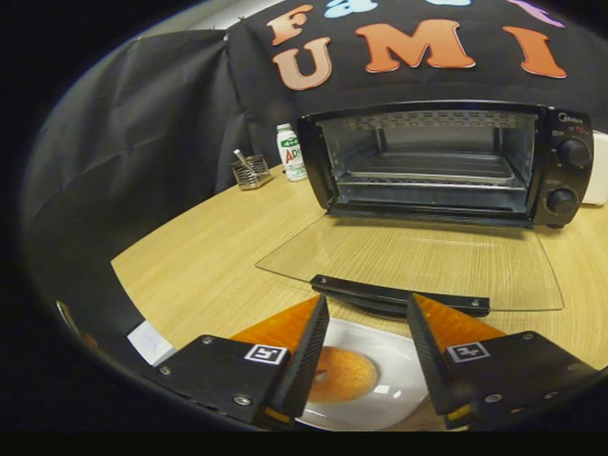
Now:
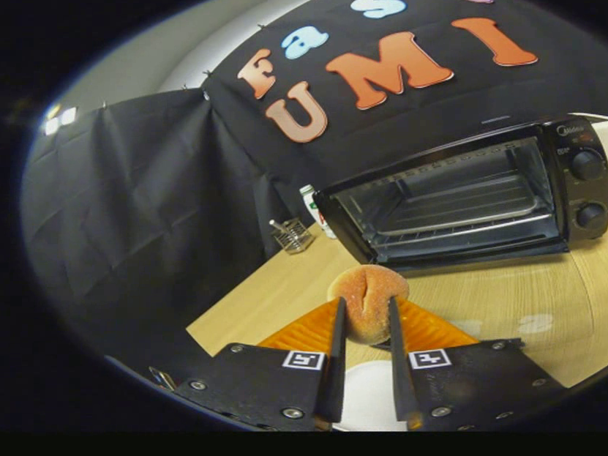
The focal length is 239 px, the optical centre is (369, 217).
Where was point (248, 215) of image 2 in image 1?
[212, 147]
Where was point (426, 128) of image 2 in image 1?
[419, 103]
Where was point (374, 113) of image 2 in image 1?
[380, 77]
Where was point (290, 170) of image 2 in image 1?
[270, 114]
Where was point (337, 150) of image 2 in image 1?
[326, 102]
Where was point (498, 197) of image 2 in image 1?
[474, 169]
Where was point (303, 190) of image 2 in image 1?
[280, 127]
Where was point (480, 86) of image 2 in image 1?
[494, 81]
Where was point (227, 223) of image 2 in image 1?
[190, 151]
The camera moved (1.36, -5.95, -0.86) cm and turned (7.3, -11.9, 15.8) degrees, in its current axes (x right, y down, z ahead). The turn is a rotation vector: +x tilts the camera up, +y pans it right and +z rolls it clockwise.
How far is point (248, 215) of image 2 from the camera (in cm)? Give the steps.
Same point in image 1: (212, 147)
Lens distortion: too large to triangulate
Depth ≈ 117.1 cm
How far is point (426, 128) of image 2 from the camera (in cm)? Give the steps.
Same point in image 1: (419, 103)
Lens distortion: too large to triangulate
Depth ≈ 72.6 cm
